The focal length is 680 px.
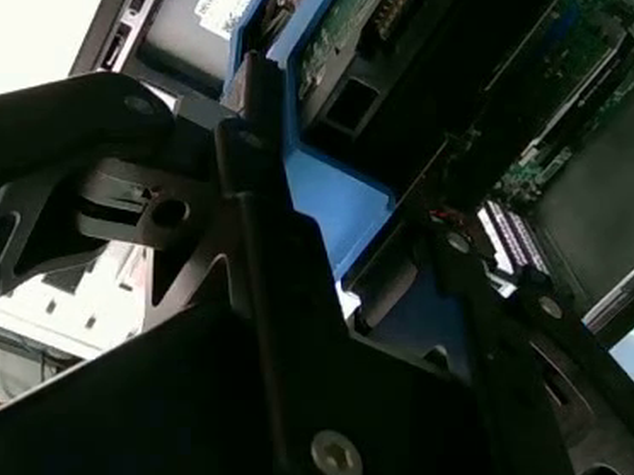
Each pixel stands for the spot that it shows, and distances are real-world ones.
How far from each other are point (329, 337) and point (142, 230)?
0.040 metres

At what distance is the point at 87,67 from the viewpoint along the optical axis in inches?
12.39

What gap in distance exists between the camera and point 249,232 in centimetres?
9.0

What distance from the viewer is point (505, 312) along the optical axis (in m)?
0.119

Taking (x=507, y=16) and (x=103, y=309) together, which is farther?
(x=103, y=309)

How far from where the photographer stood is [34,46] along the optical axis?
18.70 inches

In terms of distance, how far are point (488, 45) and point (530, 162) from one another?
0.439m

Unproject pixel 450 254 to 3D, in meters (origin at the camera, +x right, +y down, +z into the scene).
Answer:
(0.024, 0.003, 0.123)

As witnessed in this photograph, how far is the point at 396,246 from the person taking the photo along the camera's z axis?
133 millimetres

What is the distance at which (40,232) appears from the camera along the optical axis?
0.097m

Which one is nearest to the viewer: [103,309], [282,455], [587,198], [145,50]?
[282,455]

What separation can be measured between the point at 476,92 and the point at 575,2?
392 millimetres

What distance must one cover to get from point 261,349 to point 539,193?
513 millimetres

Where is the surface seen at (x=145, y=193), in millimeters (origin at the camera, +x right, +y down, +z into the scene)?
(-27, -7, 104)

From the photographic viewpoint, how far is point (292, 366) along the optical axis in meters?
0.075

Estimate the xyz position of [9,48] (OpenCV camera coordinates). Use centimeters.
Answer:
(-22.8, -14.0, 47.5)

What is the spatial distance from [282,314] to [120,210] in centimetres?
3.8

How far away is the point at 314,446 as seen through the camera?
6.8 centimetres

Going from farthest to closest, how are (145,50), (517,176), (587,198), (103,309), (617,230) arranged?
(103,309), (517,176), (587,198), (617,230), (145,50)

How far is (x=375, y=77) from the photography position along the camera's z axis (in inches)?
4.83

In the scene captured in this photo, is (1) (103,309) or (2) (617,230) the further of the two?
(1) (103,309)

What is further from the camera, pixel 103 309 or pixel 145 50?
pixel 103 309
